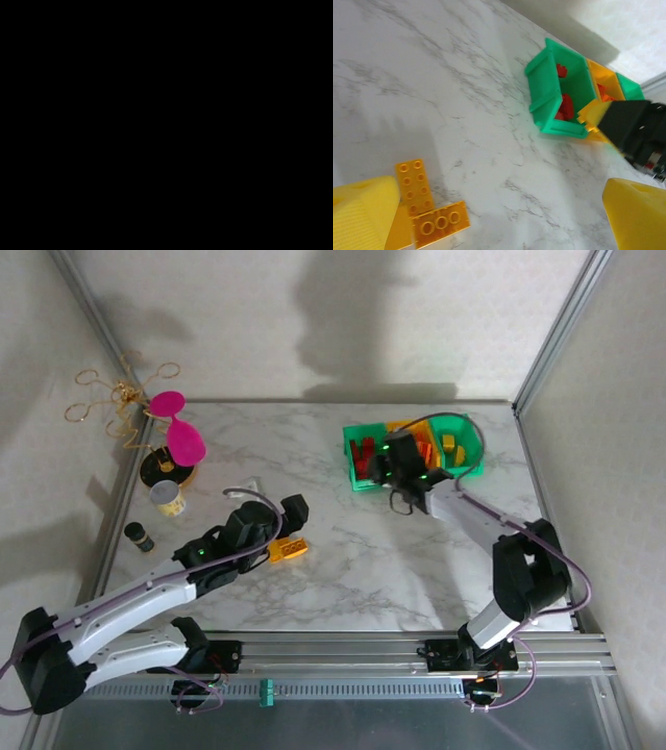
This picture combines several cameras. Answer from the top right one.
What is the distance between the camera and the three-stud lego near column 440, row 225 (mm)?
230 mm.
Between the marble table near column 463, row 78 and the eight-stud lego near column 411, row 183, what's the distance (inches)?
7.6 in.
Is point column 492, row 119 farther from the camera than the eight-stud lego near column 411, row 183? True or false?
True.
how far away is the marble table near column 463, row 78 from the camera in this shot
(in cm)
35.3 cm.
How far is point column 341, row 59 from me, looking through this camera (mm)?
259 mm.
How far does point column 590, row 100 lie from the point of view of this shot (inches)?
16.3 in.
